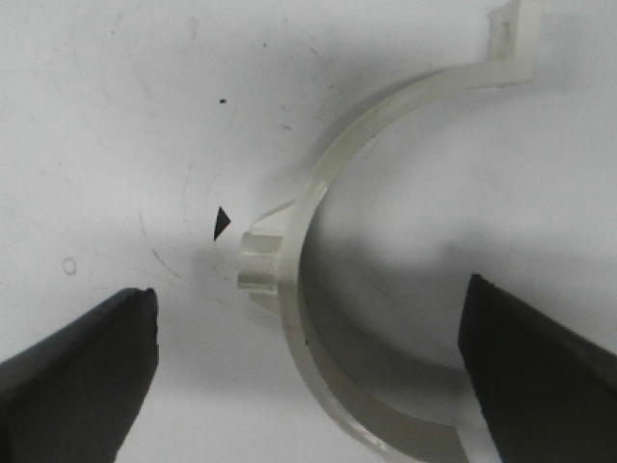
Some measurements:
The surface at 528,106 is how far from the camera?
Answer:
Approx. 138 millimeters
Work out which of the surface at 86,367 and the surface at 282,40 is closer to the camera.
Answer:
The surface at 86,367
Range to the surface at 391,37?
Answer:
Approx. 136 millimeters
Would you say the surface at 101,279 sits under 300 millimeters away from the camera? Yes or no?
Answer:
Yes
How much distance separates the camera from the surface at 196,24?
Answer:
Approx. 138 millimeters
